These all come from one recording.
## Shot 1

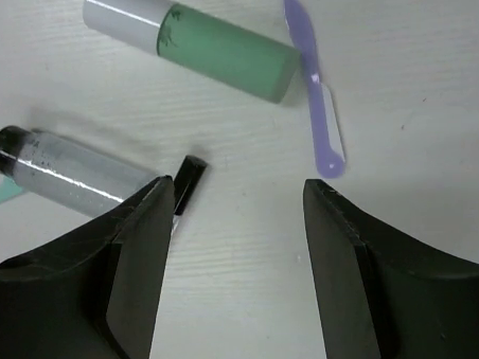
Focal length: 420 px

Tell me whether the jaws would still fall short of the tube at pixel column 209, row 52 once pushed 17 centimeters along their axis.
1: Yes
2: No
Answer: 2
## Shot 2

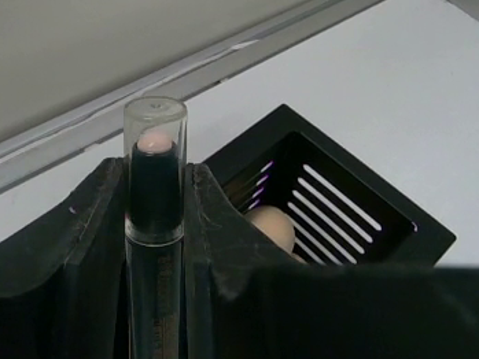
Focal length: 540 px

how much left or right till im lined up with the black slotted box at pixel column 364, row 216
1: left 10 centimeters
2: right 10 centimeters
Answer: 2
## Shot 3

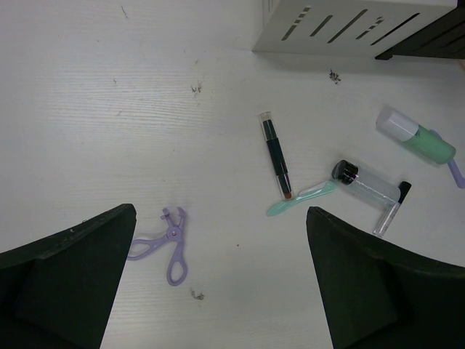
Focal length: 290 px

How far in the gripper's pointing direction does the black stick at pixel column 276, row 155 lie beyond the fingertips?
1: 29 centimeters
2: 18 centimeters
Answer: 2
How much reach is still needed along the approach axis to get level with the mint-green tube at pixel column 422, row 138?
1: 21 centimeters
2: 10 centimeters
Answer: 1
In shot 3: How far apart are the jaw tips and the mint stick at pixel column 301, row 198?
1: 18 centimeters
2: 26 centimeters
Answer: 2
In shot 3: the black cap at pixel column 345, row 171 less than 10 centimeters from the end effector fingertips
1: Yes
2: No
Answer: 2
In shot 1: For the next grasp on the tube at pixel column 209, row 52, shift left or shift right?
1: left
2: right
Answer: 1
